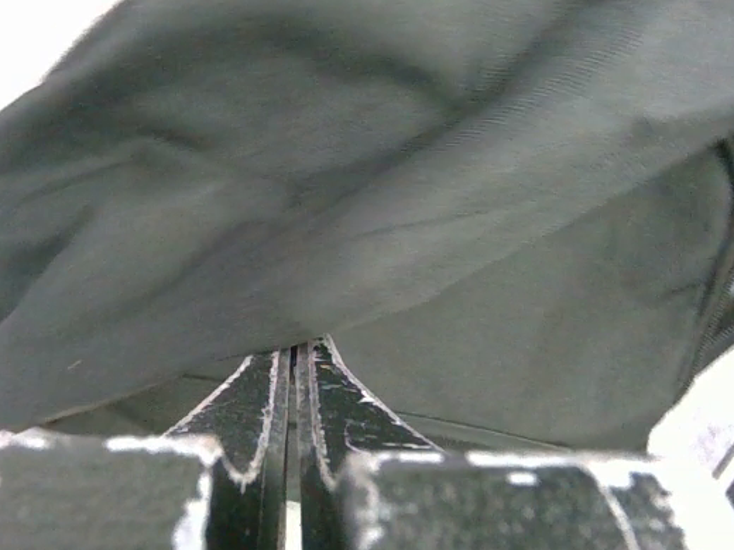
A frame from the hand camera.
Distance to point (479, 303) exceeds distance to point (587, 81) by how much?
0.099 m
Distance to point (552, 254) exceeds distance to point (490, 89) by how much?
0.096 m
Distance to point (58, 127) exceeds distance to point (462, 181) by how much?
0.022 m
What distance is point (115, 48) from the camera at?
0.139 m
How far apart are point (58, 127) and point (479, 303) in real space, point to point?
0.155 m
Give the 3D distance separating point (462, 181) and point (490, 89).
0.025 m
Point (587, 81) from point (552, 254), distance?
0.108 m
